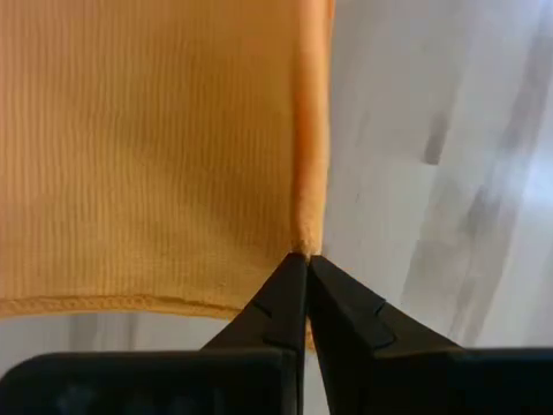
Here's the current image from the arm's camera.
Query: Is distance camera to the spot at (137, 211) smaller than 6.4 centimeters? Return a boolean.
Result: False
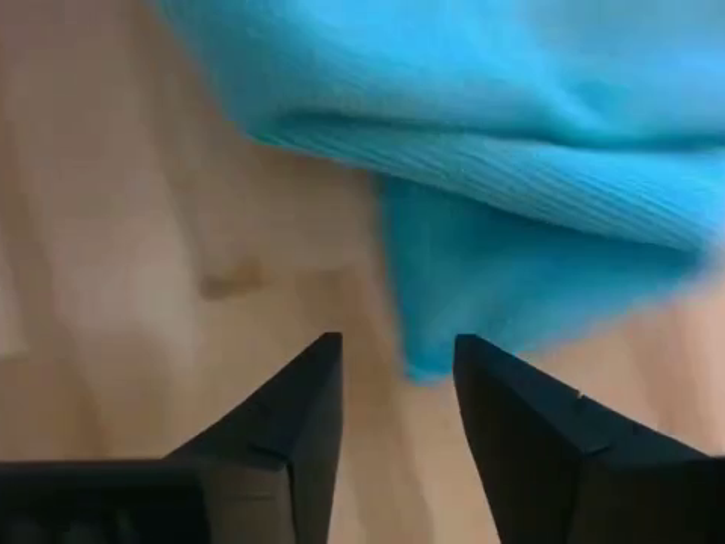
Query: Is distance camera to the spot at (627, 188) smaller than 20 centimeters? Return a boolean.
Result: True
